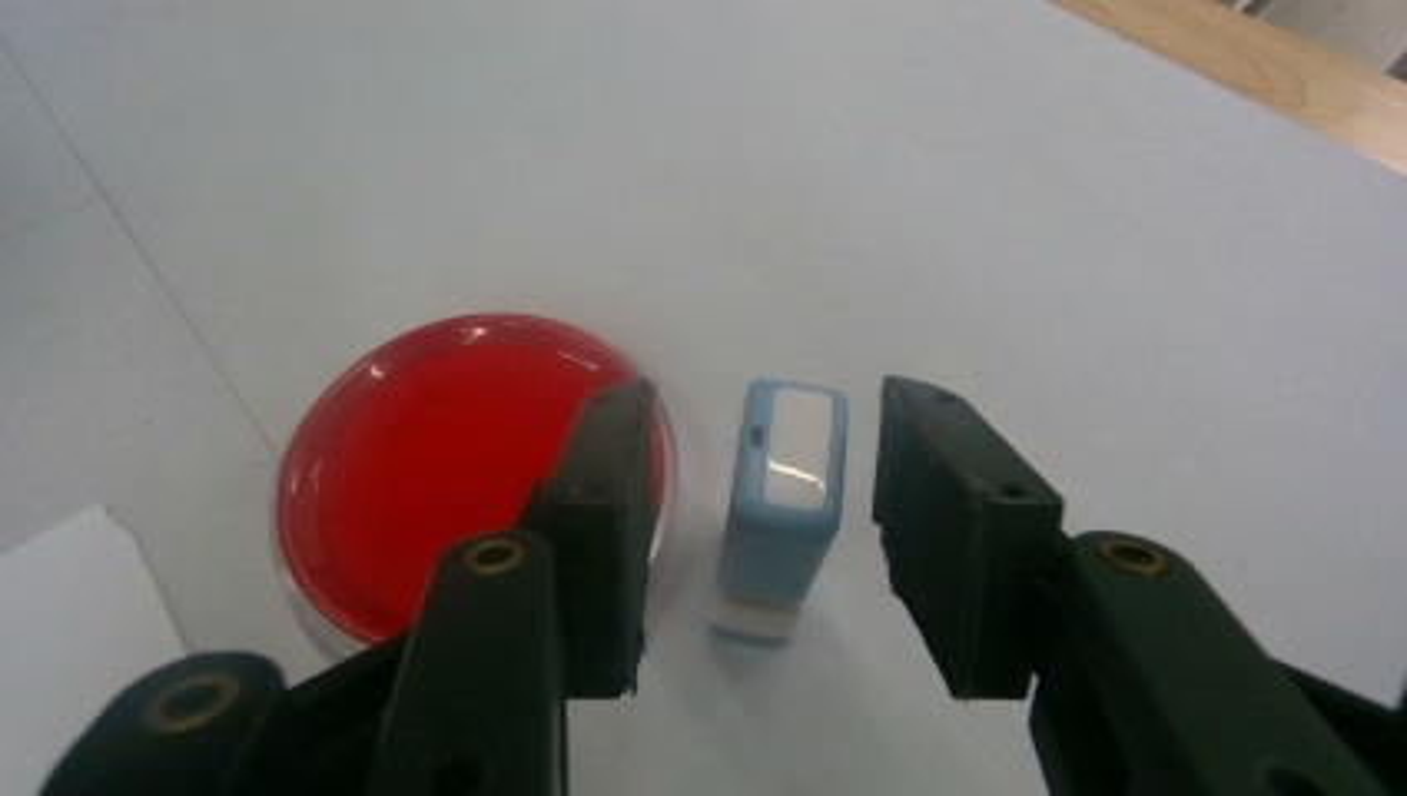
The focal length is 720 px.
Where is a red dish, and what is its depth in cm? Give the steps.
Position in the image: (433, 432)
Edge pixels: (297, 579), (555, 321)
Size in the image = √((555 - 297)² + (579 - 321)²) = 365 px
True size ≈ 7.1 cm
Distance = focal length × true size / size in the image = 720 × 7.1 / 365 = 14.0 cm
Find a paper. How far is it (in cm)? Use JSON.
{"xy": [84, 621], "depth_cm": 13.8}
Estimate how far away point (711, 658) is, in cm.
13.8
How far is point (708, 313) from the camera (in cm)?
18.4
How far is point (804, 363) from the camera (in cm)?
17.6
